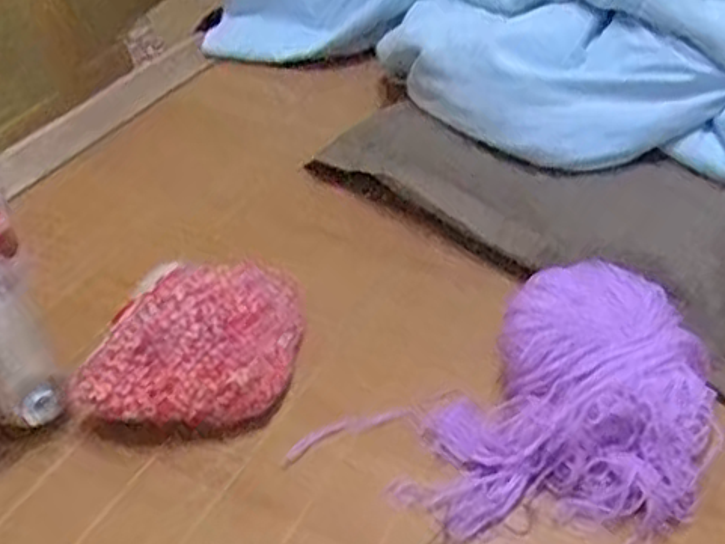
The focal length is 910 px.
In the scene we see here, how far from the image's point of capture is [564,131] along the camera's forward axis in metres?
0.82

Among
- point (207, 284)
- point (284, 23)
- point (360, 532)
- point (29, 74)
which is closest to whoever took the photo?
point (360, 532)

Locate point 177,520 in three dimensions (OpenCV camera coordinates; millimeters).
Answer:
(-128, 171, 629)

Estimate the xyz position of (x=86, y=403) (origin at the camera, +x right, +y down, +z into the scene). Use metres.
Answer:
(-0.199, 0.095, 0.661)

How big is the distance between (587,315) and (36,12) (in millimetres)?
1432

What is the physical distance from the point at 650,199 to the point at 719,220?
0.06 m

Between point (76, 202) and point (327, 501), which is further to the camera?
point (76, 202)

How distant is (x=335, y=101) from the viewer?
1005 millimetres

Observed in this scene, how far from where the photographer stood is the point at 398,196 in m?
0.91

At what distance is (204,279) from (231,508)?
0.580 feet

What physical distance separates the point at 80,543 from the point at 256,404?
151 mm

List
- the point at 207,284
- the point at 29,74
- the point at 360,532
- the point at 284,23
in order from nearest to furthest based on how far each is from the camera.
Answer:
the point at 360,532 → the point at 207,284 → the point at 284,23 → the point at 29,74

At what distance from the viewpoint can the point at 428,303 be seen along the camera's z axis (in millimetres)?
782

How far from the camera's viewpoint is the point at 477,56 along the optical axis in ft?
2.74

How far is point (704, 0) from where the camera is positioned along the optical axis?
2.634 ft

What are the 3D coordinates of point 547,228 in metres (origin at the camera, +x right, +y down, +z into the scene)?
(0.171, -0.040, 0.837)

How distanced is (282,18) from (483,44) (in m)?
0.44

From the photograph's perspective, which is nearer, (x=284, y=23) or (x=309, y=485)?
(x=309, y=485)

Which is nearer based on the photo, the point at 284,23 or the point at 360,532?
the point at 360,532

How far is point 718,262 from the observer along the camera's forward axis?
2.670 ft

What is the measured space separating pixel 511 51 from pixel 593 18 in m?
0.08

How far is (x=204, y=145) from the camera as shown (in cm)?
103.6

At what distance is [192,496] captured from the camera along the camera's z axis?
0.65 metres
